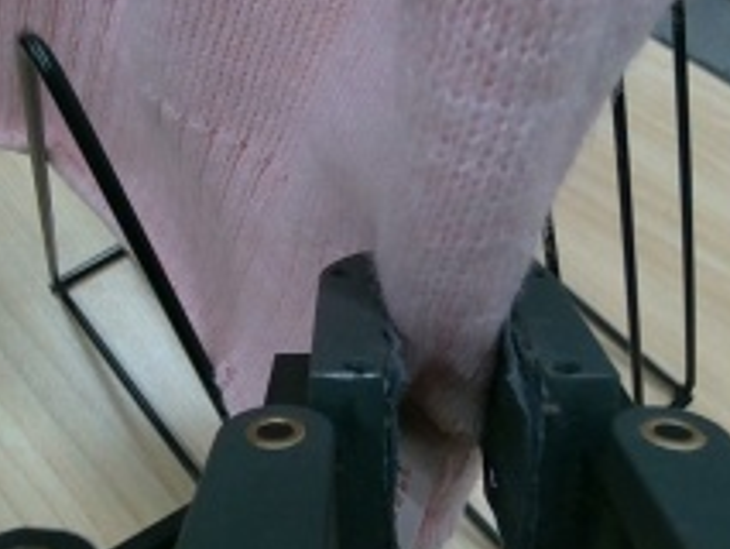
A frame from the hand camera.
**Estimate how far from the lens the surface at (166, 351) is. Use inches.**
10.9 inches

**Camera-to-surface at (49, 259) range (inches)?**
11.0 inches

**What's the depth to the surface at (419, 403) (inches)?**
3.8 inches

**the surface at (142, 36) further than 2.5 inches from cam**
Yep

